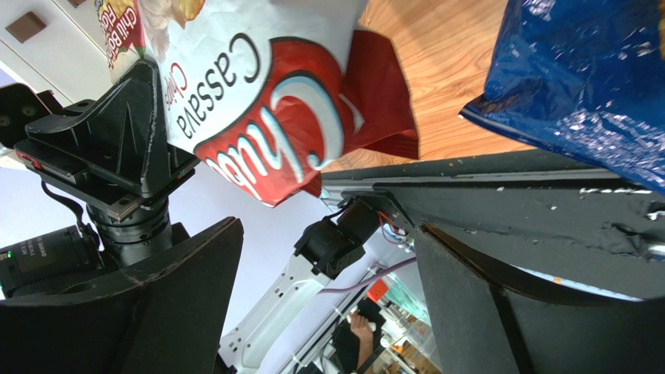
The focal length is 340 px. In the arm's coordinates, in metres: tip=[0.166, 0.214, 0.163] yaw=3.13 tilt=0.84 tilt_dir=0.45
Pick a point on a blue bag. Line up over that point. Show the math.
Blue bag: pixel (571, 100)
Spot straight below the gripper: (408, 142)
Offset right in the image ≈ 0.042 m
Offset up in the image ≈ 0.019 m
Image right, in the arm's axes = (cos(yaw), sin(yaw)) = (cos(3.13), sin(3.13)) = (-1.000, 0.012)
Image up, in the arm's axes = (-sin(yaw), cos(yaw)) = (-0.012, -1.000)
Move = offset right · image right + offset up · image up = 0.042 · (-1.000, 0.012) + 0.019 · (-0.012, -1.000) = (-0.042, -0.018) m
Target = tip + move = (0.166, 0.214) + (-0.042, -0.018) = (0.124, 0.196) m
Distance to move = √((-0.042)² + (-0.018)²) = 0.046 m
Lined up before the move (within 0.02 m)? 0.046 ≥ 0.02, so no
